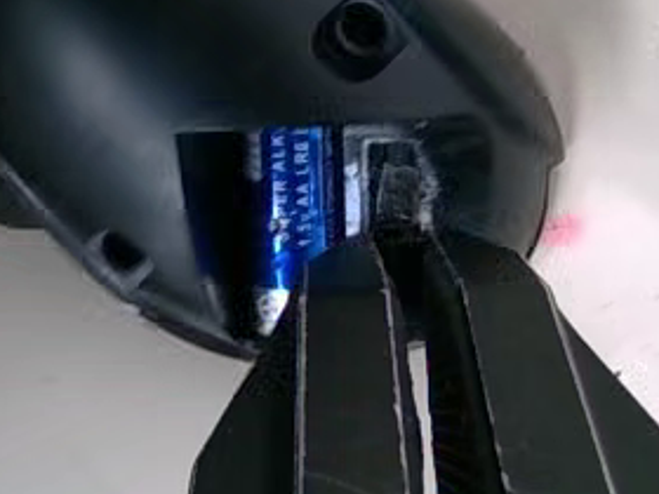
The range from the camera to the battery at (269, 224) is 118 millimeters.
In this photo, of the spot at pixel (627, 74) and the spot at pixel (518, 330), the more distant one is the spot at pixel (627, 74).
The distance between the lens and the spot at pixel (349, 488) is 62 millimeters.
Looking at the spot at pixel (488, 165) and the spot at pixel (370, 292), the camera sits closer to the spot at pixel (370, 292).
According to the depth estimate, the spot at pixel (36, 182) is 116 millimeters from the camera.
